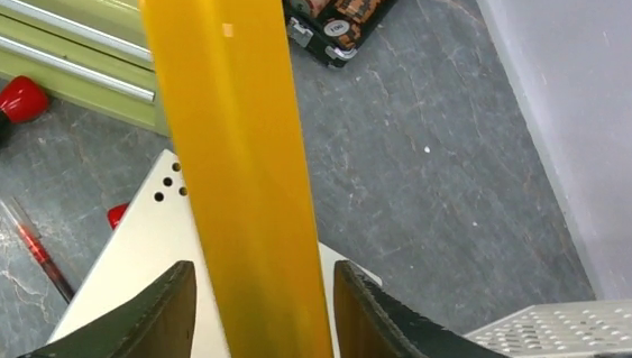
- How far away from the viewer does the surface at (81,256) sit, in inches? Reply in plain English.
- 16.0 inches or so.
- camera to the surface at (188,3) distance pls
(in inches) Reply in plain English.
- The surface at (188,3) sits about 3.4 inches away.
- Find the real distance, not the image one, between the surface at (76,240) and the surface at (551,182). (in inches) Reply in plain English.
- roughly 21.1 inches
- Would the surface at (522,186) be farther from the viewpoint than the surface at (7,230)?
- Yes
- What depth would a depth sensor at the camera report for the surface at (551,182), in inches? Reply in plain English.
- Estimated at 24.1 inches.
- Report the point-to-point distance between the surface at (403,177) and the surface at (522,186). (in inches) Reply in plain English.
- Roughly 6.1 inches.
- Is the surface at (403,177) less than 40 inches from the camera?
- Yes
